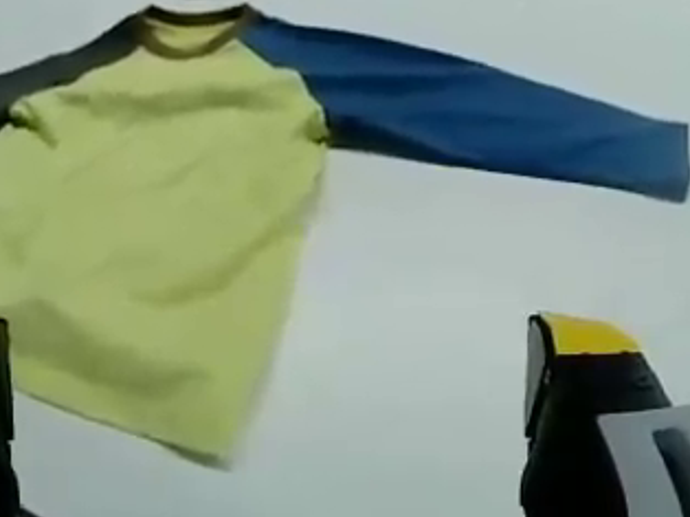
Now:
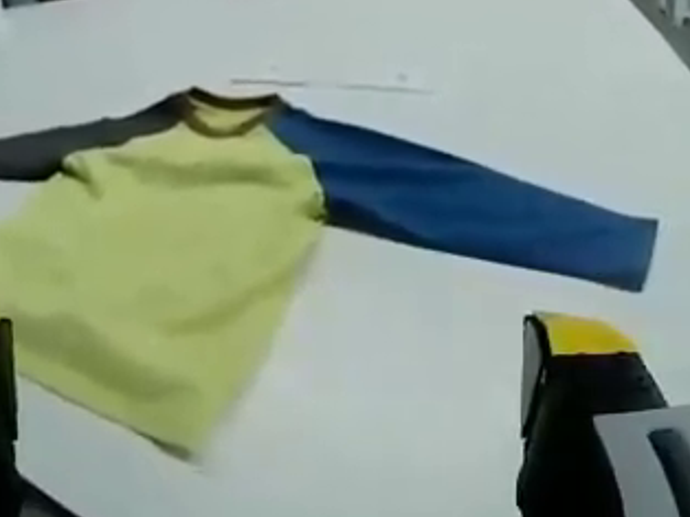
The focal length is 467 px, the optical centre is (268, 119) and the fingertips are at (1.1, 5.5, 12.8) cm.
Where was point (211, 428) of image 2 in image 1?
[236, 424]
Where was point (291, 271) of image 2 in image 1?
[296, 210]
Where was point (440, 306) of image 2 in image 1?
[479, 235]
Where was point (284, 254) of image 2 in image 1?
[285, 190]
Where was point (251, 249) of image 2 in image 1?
[243, 188]
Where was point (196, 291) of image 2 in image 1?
[184, 248]
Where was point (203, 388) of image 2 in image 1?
[215, 373]
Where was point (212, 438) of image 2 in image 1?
[236, 436]
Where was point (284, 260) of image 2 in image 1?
[286, 199]
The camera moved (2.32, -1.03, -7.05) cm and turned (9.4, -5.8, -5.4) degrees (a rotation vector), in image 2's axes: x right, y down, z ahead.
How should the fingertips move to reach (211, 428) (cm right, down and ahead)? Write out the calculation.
In image 1: (236, 424)
Lens distortion: too large to triangulate
Estimated depth ≈ 25.1 cm
Right of the camera ≈ -3.6 cm
Down from the camera ≈ 19.8 cm
Offset = (right, down, depth) − fingertips = (-3.6, 19.8, 25.1) − (1.1, 5.5, 12.8) = (-4.7, 14.3, 12.3) cm
If I closed now, would that point be between the fingertips? no
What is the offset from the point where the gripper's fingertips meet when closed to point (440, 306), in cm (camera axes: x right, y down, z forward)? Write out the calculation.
In image 1: (479, 235)
Lens distortion: large, but it has little effect on this depth
Corrected for the turn = (479, 235) rotated by (-9.4, 5.8, 5.4) degrees = (537, 354)
Shift in x = 537 − 440 = 97 px
Pixels from centre = 537 − 268 = 269 px
Depth = (focal length × move right − pixels from centre × move ahead) ÷ shift = (467 × 2.32 − 269 × (-7.05)) ÷ 97 = (1083.44 − (-1896.45)) ÷ 97 = 2979.89 ÷ 97 = 30.7 cm
Right of the camera ≈ 12.7 cm
Down from the camera ≈ 13.8 cm
Offset = (right, down, depth) − fingertips = (12.7, 13.8, 30.7) − (1.1, 5.5, 12.8) = (11.6, 8.3, 17.9) cm
If I closed now, would that point be between the fingertips? no
